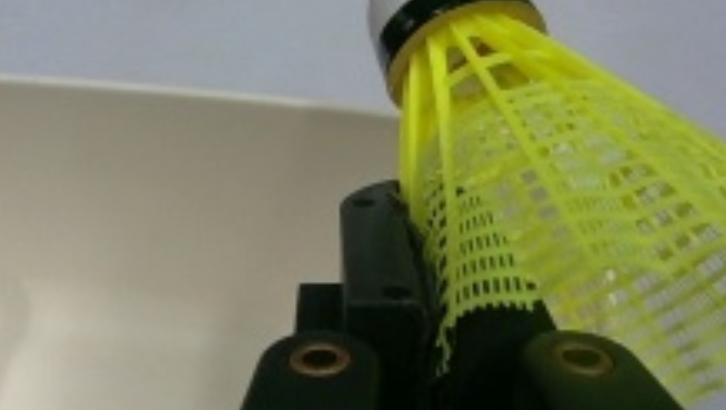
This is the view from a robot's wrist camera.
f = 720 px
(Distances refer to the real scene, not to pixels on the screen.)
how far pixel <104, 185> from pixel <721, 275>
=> approximately 179 mm
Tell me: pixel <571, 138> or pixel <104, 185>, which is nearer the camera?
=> pixel <571, 138>
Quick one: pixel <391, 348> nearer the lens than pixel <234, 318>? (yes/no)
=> yes
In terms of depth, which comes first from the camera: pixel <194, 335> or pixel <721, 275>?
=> pixel <721, 275>
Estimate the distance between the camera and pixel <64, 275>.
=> approximately 288 mm
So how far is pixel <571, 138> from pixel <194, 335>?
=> approximately 233 mm
